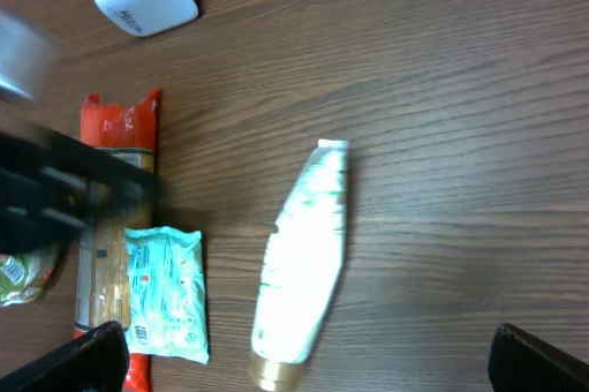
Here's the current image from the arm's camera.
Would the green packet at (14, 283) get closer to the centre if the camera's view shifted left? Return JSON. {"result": "yes"}
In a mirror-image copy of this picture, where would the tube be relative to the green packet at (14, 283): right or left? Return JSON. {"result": "left"}
